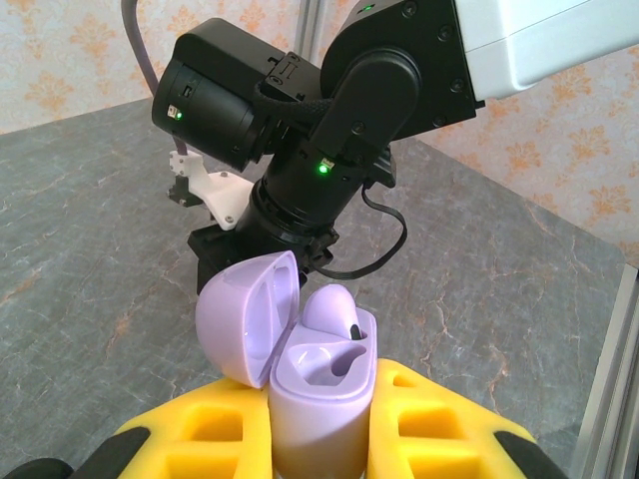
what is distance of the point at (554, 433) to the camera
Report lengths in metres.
0.345 metres
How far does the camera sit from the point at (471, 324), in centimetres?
41.6 centimetres
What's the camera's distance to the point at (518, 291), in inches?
18.3 inches
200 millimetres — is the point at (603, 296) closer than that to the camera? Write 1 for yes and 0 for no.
0
